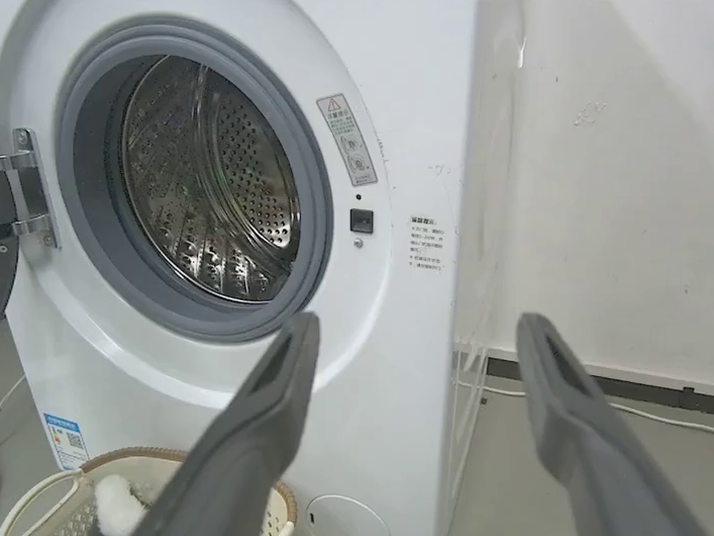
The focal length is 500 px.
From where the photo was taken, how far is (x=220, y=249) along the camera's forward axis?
0.654 m

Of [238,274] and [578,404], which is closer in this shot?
[578,404]

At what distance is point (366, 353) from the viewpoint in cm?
49.2

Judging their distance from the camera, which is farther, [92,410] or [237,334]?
[92,410]

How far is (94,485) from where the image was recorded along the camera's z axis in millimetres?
633

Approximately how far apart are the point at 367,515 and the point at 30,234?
52.1cm

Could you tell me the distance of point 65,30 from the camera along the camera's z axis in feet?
1.719

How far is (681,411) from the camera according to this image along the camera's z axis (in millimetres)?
892

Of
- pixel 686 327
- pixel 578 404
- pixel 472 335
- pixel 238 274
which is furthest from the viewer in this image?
pixel 686 327

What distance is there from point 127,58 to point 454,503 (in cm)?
66.0

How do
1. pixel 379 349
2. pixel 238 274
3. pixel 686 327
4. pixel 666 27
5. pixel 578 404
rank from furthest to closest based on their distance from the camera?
pixel 686 327
pixel 666 27
pixel 238 274
pixel 379 349
pixel 578 404

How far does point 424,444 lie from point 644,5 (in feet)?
2.389

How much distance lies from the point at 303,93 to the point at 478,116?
154mm

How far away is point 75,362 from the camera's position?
2.214 ft

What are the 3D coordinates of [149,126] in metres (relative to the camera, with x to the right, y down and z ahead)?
(-0.247, -0.169, 0.633)

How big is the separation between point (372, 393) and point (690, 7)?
0.739 meters

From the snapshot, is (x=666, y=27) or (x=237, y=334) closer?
(x=237, y=334)

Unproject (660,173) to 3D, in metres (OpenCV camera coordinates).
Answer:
(0.510, -0.160, 0.795)

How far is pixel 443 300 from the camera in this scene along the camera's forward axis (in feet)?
1.444

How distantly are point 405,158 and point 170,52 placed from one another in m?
0.247

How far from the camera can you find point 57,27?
0.527 meters

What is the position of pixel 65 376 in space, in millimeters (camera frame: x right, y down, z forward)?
(-392, 147, 695)

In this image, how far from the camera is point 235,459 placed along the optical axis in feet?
0.250
